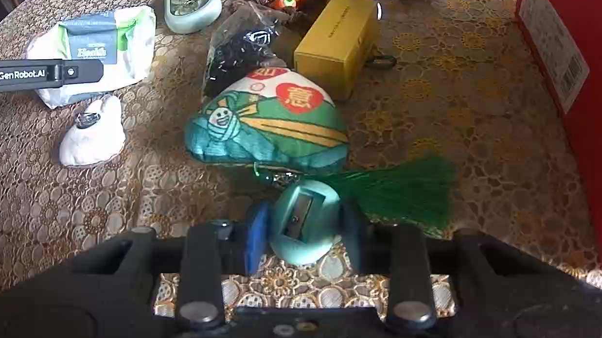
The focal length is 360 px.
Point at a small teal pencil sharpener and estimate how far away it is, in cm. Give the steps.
Position in the image: (302, 224)
Edges: (301, 266), (309, 179)
Span in pixels = sqrt((309 - 301)^2 + (266 - 179)^2) = 87 px
Actual span: about 3.3 cm
Distance from the camera = focal length * actual span / span in pixels = 360 * 3.3 / 87 = 13.7 cm
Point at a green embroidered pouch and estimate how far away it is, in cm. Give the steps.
Position in the image: (266, 127)
Edges: (199, 110), (345, 127)
Span in pixels = sqrt((345 - 199)^2 + (127 - 110)^2) = 147 px
Actual span: about 7.3 cm
Distance from the camera = focal length * actual span / span in pixels = 360 * 7.3 / 147 = 17.9 cm
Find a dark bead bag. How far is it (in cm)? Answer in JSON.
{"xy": [236, 44], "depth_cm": 20.4}
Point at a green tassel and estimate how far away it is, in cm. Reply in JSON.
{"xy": [402, 184], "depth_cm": 17.7}
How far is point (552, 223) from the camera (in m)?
0.148
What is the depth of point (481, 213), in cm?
16.0
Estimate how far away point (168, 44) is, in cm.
28.8
